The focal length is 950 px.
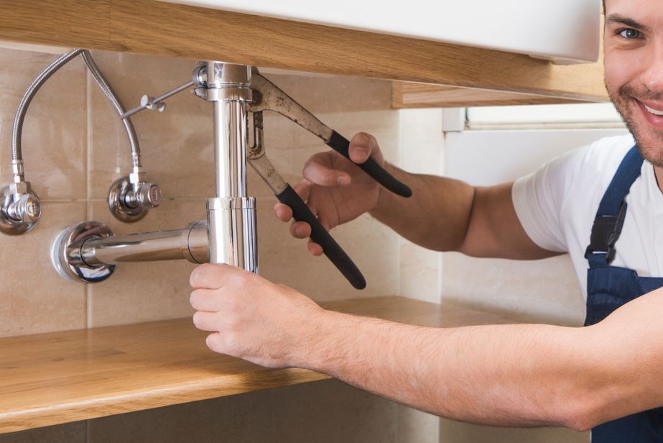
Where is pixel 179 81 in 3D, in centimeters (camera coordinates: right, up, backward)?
(-21, 19, -135)

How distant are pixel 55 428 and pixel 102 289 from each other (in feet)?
0.61

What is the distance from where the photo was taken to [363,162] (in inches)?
45.9

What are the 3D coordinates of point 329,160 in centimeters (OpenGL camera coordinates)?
(0, 8, -129)

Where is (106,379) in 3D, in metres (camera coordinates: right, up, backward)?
(-0.23, -0.16, -1.01)

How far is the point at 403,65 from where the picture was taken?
0.96 metres

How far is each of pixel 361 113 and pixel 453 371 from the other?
2.33 feet

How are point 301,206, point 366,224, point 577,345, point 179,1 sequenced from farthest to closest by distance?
point 366,224 → point 301,206 → point 577,345 → point 179,1

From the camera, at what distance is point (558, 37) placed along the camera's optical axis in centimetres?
104

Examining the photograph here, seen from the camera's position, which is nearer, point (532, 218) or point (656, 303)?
point (656, 303)

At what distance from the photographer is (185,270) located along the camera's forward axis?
1.40 meters

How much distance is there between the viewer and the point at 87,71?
4.13ft

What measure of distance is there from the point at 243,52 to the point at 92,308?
1.91ft

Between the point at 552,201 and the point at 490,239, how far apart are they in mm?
137

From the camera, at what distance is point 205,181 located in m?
1.39

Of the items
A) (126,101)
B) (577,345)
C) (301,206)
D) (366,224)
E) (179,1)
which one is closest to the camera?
(179,1)

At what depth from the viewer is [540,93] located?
3.80ft

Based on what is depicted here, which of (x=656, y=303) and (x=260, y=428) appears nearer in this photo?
(x=656, y=303)

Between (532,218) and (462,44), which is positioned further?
(532,218)

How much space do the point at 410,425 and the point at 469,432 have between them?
0.11m

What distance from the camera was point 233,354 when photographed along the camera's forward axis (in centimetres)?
102

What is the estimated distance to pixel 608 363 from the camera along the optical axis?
2.89 feet

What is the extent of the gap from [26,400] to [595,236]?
0.68 meters
